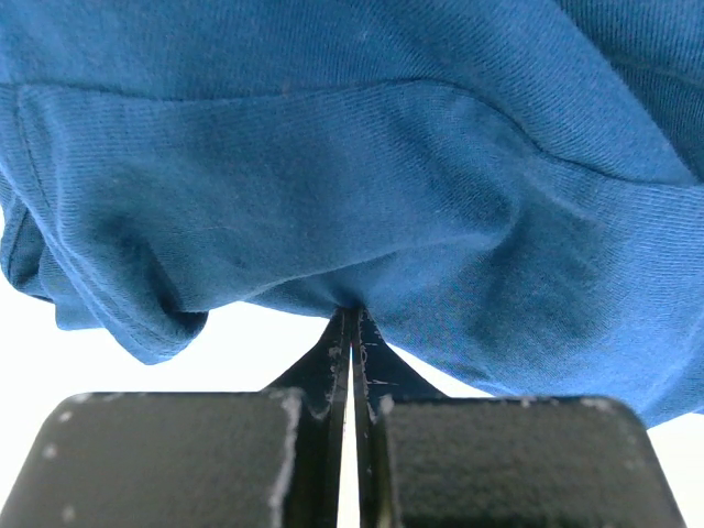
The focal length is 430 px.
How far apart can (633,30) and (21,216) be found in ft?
0.501

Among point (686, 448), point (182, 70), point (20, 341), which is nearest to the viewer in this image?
point (182, 70)

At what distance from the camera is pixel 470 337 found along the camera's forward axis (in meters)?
0.143

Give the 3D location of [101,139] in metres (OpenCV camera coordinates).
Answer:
(-0.044, -0.022, 0.075)

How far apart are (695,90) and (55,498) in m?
0.123

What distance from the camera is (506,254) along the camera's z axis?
12.1 cm

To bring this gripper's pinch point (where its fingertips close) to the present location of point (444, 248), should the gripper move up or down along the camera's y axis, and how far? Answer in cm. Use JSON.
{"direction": "up", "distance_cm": 2.2}

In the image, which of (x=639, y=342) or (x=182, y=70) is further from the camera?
(x=639, y=342)

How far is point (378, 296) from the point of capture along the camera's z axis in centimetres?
14.7

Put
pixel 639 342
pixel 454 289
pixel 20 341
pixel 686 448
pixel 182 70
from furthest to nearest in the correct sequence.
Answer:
pixel 686 448 → pixel 20 341 → pixel 454 289 → pixel 639 342 → pixel 182 70

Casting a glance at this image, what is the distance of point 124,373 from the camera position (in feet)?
0.579

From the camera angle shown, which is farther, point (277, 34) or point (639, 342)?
point (639, 342)

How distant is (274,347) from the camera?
0.167 m

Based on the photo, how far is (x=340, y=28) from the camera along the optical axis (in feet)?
0.242

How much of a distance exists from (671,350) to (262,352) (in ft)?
0.448

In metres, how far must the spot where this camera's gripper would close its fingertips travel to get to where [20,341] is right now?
0.131

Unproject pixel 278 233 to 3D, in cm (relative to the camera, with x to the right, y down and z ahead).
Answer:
(-1.7, -0.7, 9.9)

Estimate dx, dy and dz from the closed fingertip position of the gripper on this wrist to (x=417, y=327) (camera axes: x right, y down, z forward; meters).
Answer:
(0.025, 0.005, 0.002)

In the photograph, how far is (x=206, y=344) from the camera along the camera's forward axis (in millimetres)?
168

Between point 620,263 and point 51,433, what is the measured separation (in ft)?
0.347

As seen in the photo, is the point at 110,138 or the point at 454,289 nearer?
the point at 110,138

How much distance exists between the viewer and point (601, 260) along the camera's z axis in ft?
0.321

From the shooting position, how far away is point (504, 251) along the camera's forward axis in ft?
0.397

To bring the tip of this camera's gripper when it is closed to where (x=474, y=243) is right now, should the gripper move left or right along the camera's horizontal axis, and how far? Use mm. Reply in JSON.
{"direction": "right", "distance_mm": 36}

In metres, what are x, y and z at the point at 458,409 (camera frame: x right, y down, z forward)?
(0.008, 0.011, 0.032)

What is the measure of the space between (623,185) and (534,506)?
74 millimetres

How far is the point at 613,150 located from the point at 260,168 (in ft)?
0.221
